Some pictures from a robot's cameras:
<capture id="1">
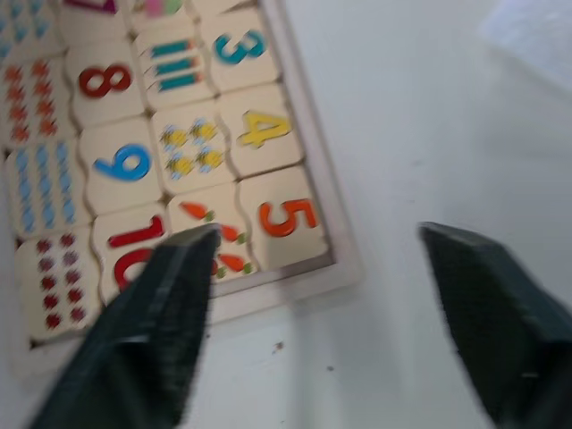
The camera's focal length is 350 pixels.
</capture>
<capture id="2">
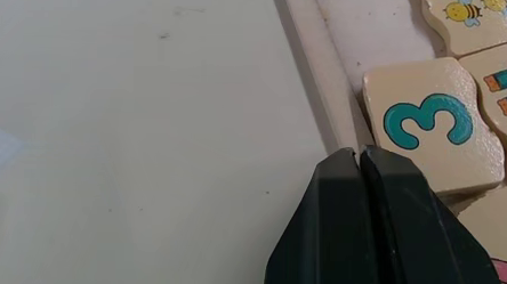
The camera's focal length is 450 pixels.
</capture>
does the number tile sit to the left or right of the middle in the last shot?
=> right
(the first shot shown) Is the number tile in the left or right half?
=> left
